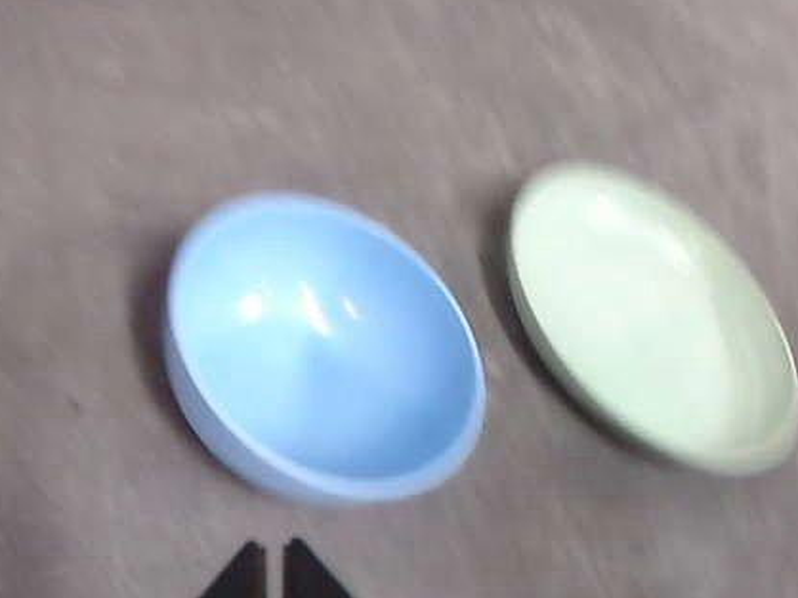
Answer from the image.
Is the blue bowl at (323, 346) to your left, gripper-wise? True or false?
False.

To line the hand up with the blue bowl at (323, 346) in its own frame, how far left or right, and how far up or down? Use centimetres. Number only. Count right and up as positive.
[2.0, -6.1]

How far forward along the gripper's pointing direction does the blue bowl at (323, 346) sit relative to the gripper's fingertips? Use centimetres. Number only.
26.2

